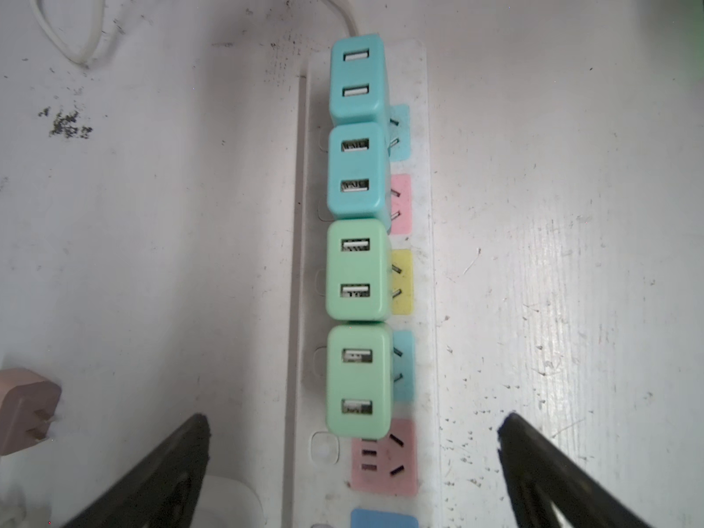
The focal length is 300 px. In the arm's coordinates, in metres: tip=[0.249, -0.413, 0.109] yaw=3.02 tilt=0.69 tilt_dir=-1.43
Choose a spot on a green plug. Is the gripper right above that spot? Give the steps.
Green plug: at (357, 379)
Where the gripper would land: (363, 406)
Error right in the picture: about -0.002 m
Error up in the picture: about 0.010 m
Picture right, in the arm's axes = (cos(yaw), sin(yaw)) = (cos(3.02), sin(3.02)) = (-0.993, 0.121)
Picture up, in the arm's axes = (-sin(yaw), cos(yaw)) = (-0.121, -0.993)
Move = error right * picture right + error up * picture up = -0.002 * (-0.993, 0.121) + 0.010 * (-0.121, -0.993) = (0.001, -0.010) m
Goal = tip + move = (0.249, -0.413) + (0.001, -0.010) = (0.250, -0.423) m
Length of the move = sqrt(0.001^2 + (-0.010)^2) = 0.010 m
Lined up (within 0.02 m)? 0.010 < 0.02, so yes
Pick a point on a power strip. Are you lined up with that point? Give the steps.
Power strip: at (425, 284)
Where the gripper would land: (363, 406)
Error right in the picture: about 0.028 m
Error up in the picture: about 0.050 m
Picture right, in the arm's axes = (cos(yaw), sin(yaw)) = (cos(3.02), sin(3.02)) = (-0.993, 0.121)
Picture up, in the arm's axes = (-sin(yaw), cos(yaw)) = (-0.121, -0.993)
Move = error right * picture right + error up * picture up = 0.028 * (-0.993, 0.121) + 0.050 * (-0.121, -0.993) = (-0.034, -0.046) m
Goal = tip + move = (0.249, -0.413) + (-0.034, -0.046) = (0.215, -0.459) m
Length of the move = sqrt((-0.034)^2 + (-0.046)^2) = 0.057 m
Lined up (within 0.02 m)? 0.057 >= 0.02, so no
